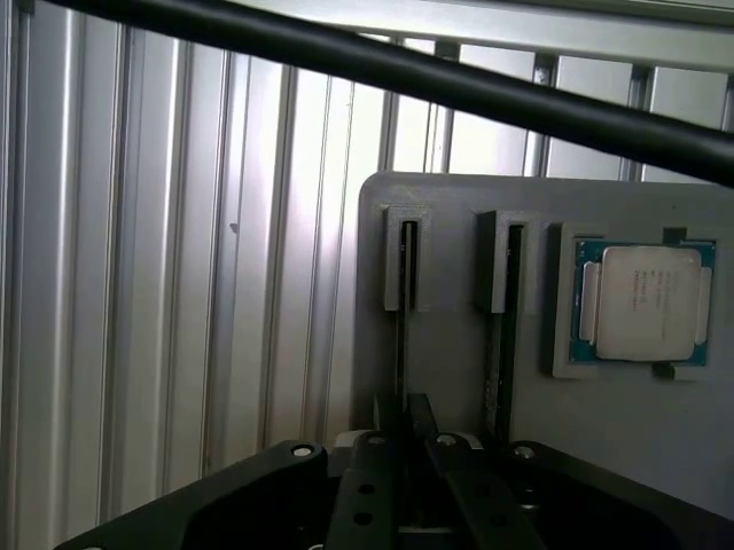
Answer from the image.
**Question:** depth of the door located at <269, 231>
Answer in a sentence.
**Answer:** I don't see a door.

**Question:** Does this frame include the ram? Yes or no?
**Answer:** yes

**Question:** Say how far the surface at <56, 59> is from the surface at <588, 321>. Answer in a sentence.
**Answer:** My estimate is 8.8 inches.

**Question:** The slatted metal tabletop located at <171, 285> closer than 10 inches to the lens? Yes or no?
**Answer:** yes

**Question:** Point to a processor.
**Answer:** <642, 300>

**Question:** Camera-to-surface at <328, 116> range? Tell me briefly.
**Answer:** 6.9 inches, roughly.

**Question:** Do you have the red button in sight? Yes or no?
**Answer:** no

**Question:** Is the surface at <420, 307> more remote from the camera than the grey holder located at <459, 366>? Yes or no?
**Answer:** no

